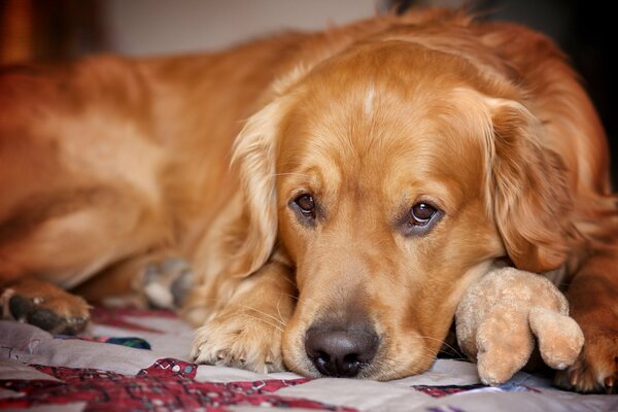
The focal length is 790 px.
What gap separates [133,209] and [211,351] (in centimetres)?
178

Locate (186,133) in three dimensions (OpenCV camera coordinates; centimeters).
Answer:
(-66, -39, 428)

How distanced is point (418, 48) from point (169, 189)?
1.82 meters

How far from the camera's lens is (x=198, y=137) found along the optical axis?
4.23 m

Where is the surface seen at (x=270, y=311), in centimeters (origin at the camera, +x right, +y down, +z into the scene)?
(-14, 38, 280)

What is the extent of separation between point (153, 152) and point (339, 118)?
5.97 feet

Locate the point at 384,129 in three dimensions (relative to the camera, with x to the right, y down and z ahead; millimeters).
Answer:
(252, -255, 2621)

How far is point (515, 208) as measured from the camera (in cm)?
276

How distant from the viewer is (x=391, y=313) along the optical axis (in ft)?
7.89

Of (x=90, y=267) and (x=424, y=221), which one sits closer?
(x=424, y=221)

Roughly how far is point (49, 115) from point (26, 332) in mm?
1635

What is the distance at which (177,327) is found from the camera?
3.41 m

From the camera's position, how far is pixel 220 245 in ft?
11.7

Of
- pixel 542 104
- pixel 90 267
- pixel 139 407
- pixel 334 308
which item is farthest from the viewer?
pixel 90 267

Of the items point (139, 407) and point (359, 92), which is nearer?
point (139, 407)

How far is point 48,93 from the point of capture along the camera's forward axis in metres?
4.21

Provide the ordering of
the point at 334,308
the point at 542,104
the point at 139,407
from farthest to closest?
the point at 542,104 > the point at 334,308 > the point at 139,407

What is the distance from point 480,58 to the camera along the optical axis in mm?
3100

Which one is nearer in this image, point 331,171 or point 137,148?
point 331,171

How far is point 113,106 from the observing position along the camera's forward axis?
4.28 m

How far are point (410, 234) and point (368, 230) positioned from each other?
143 mm

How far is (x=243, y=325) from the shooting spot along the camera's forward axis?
2617mm

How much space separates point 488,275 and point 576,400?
1.79 ft
